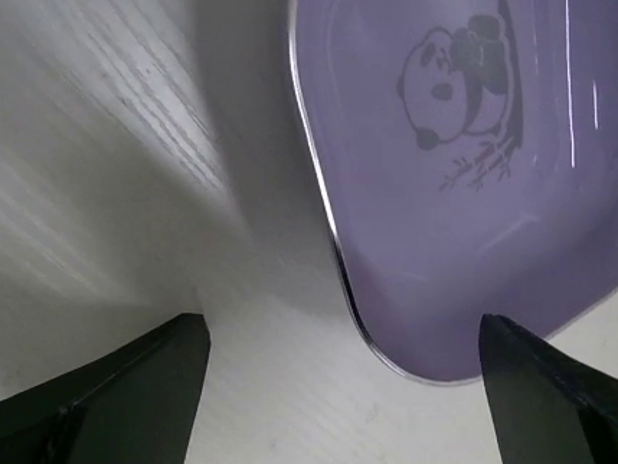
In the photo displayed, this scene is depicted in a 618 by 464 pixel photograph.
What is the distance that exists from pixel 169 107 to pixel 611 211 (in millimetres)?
153

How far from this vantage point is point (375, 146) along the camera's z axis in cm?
16.3

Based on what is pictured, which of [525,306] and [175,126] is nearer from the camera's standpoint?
[175,126]

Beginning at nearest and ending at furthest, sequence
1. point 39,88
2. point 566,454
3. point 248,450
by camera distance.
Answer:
point 566,454 < point 39,88 < point 248,450

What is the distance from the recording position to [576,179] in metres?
0.203

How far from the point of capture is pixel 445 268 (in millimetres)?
188

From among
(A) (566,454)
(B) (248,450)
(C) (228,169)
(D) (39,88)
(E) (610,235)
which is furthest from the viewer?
(E) (610,235)

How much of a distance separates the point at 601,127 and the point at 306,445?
0.499 ft

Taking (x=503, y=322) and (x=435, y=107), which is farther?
(x=435, y=107)

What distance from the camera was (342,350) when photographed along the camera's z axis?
0.575 feet

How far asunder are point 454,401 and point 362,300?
69 mm

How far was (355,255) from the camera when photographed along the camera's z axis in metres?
0.169

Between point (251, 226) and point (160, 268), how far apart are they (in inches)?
0.99

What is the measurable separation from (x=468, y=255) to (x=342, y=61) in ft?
0.267

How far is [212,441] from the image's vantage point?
16.1 centimetres

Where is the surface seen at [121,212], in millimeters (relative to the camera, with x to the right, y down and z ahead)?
(-43, -4, 135)

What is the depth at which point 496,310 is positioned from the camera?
18.1 cm

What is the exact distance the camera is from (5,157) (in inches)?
4.80

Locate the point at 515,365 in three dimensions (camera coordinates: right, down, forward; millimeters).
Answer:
(42, 27, 111)

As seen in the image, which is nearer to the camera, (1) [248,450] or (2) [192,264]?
(2) [192,264]

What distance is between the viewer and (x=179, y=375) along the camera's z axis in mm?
128

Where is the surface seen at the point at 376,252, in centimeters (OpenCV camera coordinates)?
(2.1, 0.6, 17.2)
